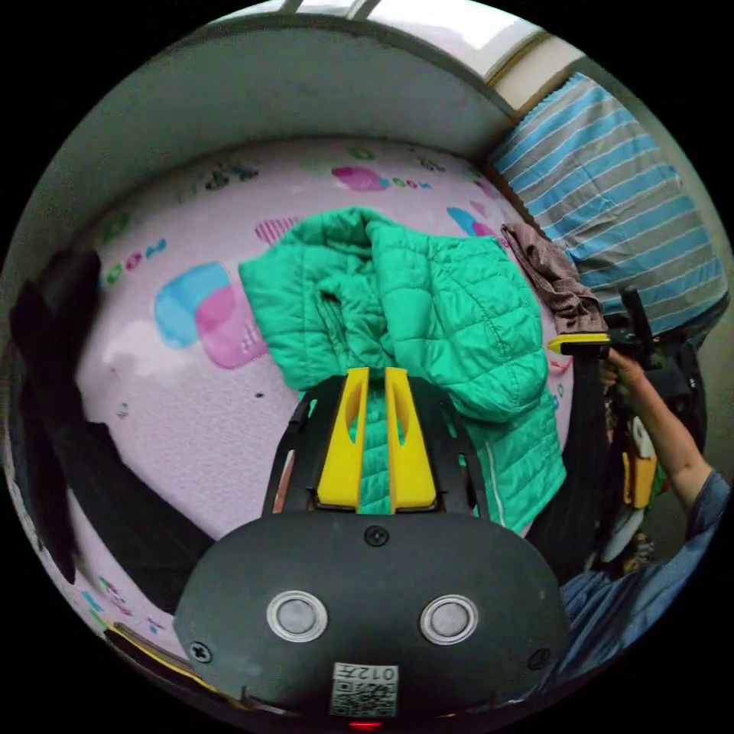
**Question:** Tell me if the point at (295, 222) is nearer to the camera than 500 millimeters.
A. Yes B. No
**Answer:** A

**Question:** camera to the point at (420, 460) distance pls
A. 39 millimeters B. 73 millimeters
**Answer:** B

**Question:** Estimate the real-world distance between the point at (235, 352) and the point at (498, 298).
A. 435 millimeters B. 303 millimeters
**Answer:** B

**Question:** How far off is the point at (547, 442) from whoever took this picture?
A. 178 millimeters B. 311 millimeters
**Answer:** B

**Question:** depth of the point at (235, 352)
A. 987 millimeters B. 101 millimeters C. 215 millimeters D. 461 millimeters
**Answer:** C

**Question:** How far is the point at (342, 261) from where the picture was taken?
A. 232 millimeters B. 419 millimeters
**Answer:** A

**Question:** Estimate how far from the lens the point at (342, 313) is.
A. 202 millimeters B. 360 millimeters C. 113 millimeters
**Answer:** A

